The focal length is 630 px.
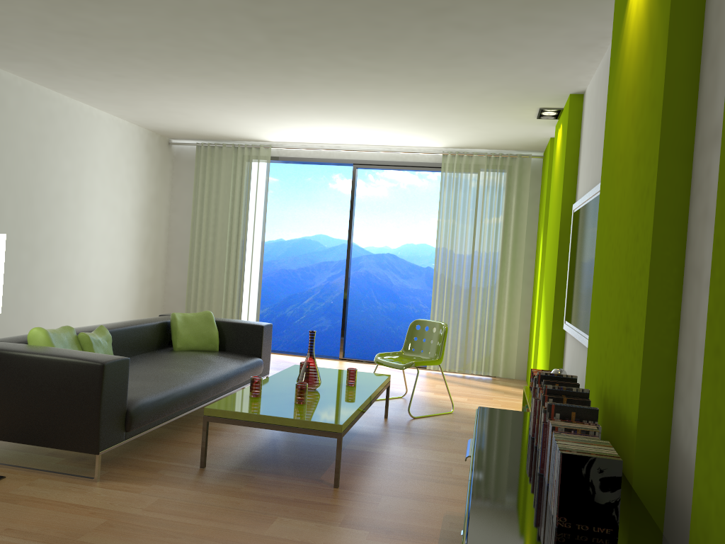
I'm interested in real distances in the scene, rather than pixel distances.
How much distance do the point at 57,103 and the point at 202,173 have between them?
7.19ft

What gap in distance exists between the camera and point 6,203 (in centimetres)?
546

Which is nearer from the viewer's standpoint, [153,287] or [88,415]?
[88,415]

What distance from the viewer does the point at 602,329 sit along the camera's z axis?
2.74 metres

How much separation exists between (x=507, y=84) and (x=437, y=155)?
2817 millimetres

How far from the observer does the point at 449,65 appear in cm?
435

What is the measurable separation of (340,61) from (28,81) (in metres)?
3.07

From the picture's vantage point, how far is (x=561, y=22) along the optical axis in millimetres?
3474

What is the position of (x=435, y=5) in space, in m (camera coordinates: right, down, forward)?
(0.39, -1.43, 3.37)

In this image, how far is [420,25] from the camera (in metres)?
3.66

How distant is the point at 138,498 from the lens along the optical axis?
308 cm

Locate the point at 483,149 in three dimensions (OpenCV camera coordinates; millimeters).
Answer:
(1401, -1418, 7247)

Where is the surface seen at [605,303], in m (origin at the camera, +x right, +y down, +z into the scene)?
(1.05, 0.14, 2.70)

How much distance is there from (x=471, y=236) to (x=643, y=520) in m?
5.70

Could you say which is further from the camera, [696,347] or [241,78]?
[241,78]

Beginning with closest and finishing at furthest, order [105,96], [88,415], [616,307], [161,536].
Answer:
[616,307] < [161,536] < [88,415] < [105,96]

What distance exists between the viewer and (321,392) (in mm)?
4200

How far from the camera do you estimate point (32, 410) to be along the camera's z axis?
3290 mm

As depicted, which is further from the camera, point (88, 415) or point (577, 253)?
point (577, 253)

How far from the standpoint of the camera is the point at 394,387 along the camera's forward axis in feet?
20.8

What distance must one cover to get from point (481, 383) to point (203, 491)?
4228 millimetres

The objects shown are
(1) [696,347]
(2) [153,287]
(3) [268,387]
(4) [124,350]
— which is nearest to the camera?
(1) [696,347]

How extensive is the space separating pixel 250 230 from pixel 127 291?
1634 mm
